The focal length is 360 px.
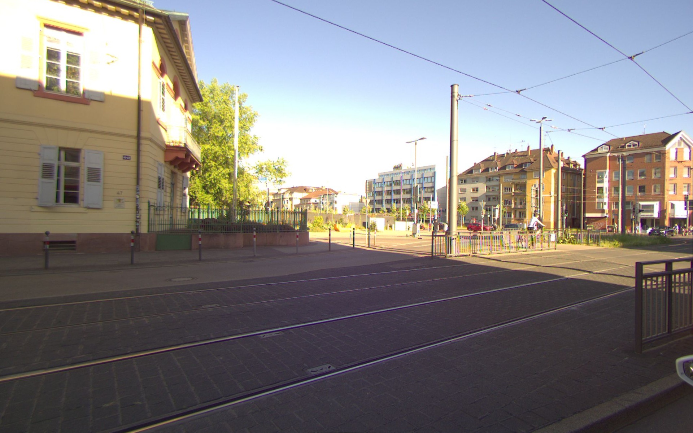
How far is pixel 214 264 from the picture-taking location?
10802 millimetres

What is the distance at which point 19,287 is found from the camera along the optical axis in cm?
705

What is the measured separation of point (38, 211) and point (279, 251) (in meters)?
8.31

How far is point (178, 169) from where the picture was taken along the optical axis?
1997cm

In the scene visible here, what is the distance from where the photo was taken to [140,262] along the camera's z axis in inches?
422

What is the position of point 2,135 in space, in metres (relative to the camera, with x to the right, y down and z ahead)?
(-11.43, -2.65, 11.71)

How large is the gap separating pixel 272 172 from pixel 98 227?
4869cm

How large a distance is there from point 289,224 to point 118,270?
9.95 metres

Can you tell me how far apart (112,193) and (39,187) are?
2.08 metres

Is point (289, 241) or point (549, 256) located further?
point (289, 241)

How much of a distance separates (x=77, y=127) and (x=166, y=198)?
5340 mm

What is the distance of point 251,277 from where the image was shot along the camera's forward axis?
8.09 metres

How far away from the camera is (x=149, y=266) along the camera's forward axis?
1045 cm

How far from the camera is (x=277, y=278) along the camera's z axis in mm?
8069

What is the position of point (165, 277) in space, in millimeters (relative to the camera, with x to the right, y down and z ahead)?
(-4283, 1306, 8273)

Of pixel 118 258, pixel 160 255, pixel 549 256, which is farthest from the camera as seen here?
pixel 549 256

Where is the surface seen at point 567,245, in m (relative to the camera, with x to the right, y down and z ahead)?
(11.51, 1.36, 18.70)

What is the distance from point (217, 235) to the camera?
1544cm

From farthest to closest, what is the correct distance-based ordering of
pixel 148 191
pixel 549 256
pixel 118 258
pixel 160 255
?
1. pixel 148 191
2. pixel 549 256
3. pixel 160 255
4. pixel 118 258

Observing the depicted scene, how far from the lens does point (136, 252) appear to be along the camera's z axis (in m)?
12.8

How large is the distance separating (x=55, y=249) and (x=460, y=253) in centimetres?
1477

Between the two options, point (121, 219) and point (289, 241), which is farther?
point (289, 241)

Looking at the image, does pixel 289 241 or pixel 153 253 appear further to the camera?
pixel 289 241
